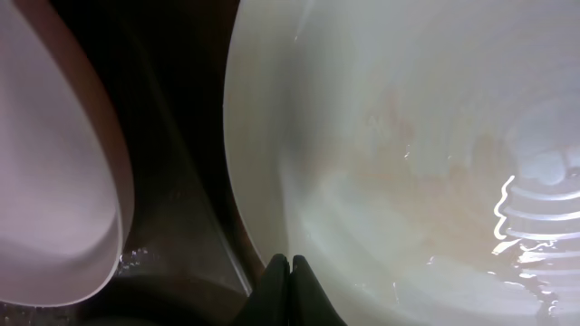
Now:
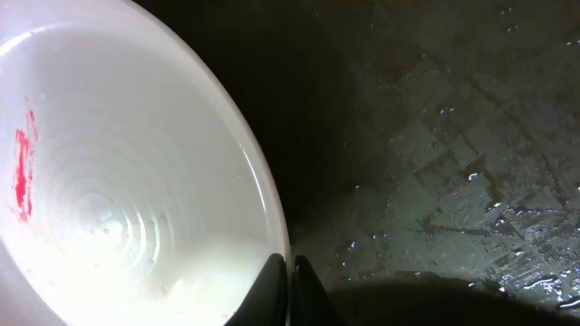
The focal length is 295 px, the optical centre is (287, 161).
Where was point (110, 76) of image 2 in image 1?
out of view
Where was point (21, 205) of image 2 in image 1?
out of view
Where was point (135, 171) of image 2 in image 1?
out of view
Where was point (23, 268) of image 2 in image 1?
out of view
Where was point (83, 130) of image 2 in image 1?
out of view
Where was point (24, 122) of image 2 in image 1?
out of view
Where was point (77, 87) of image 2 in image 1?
out of view
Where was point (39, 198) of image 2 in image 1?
out of view
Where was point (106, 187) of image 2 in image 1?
out of view
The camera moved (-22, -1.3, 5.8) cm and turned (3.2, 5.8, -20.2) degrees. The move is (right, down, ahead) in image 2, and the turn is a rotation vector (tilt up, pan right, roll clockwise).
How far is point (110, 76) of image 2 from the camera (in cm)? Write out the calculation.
Match in image 1: out of view, so can't triangulate
Estimated depth: about 10.9 cm
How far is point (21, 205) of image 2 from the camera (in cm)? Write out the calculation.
Match in image 1: out of view, so can't triangulate
Estimated depth: about 13.5 cm
